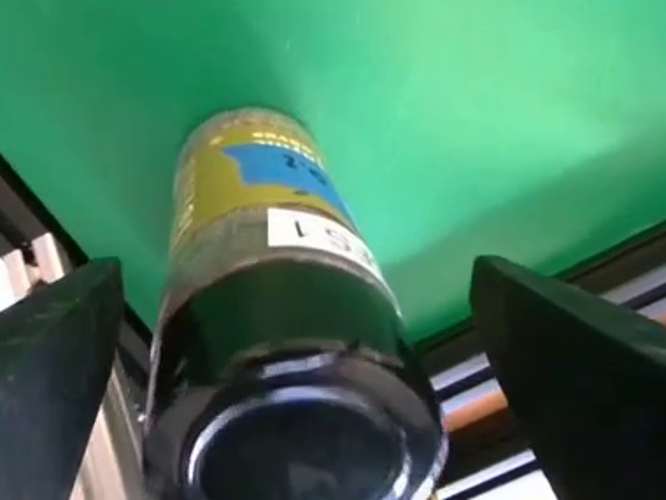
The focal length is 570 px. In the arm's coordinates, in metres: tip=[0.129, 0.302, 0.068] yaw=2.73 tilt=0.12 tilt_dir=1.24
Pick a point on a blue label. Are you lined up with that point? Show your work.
Blue label: at (274, 165)
Spot straight below the gripper: (308, 283)
Gap right in the picture ≈ -0.006 m
Gap up in the picture ≈ 0.015 m
Picture right, in the arm's axes = (cos(yaw), sin(yaw)) = (cos(2.73), sin(2.73)) = (-0.916, 0.400)
Picture up, in the arm's axes = (-sin(yaw), cos(yaw)) = (-0.400, -0.916)
Move = gap right * picture right + gap up * picture up = -0.006 * (-0.916, 0.400) + 0.015 * (-0.400, -0.916) = (-0.001, -0.016) m
Goal = tip + move = (0.129, 0.302) + (-0.001, -0.016) = (0.128, 0.286) m
Distance to move = sqrt((-0.001)^2 + (-0.016)^2) = 0.016 m
Lined up (within 0.02 m)? 0.016 < 0.02, so yes
